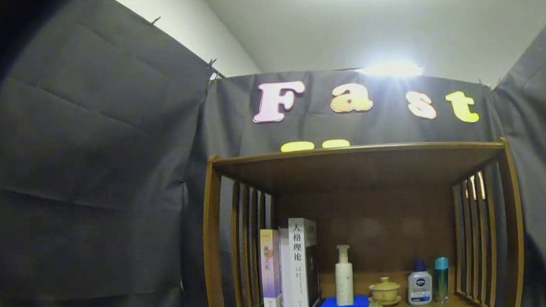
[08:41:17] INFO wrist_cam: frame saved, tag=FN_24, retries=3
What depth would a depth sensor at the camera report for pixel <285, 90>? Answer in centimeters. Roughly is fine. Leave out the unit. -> 151
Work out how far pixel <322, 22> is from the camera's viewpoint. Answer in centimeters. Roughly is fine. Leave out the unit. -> 199
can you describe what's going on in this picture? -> a wooden shelf with slatted sides stands in front of dark fabric, holding a few books, some bottles and a small lidded pot. big colorful letters spelling "fast" hang on the fabric above it, and a bright light shines near the ceiling.
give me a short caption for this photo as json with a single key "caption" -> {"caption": "a wooden shelf of books and bottles beneath colorful letters"}
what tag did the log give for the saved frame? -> the saved frame's tag was FN_24.
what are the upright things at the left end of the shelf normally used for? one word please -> reading
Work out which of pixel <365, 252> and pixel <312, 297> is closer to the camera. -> pixel <312, 297>
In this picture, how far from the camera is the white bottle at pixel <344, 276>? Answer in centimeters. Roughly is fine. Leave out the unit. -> 53
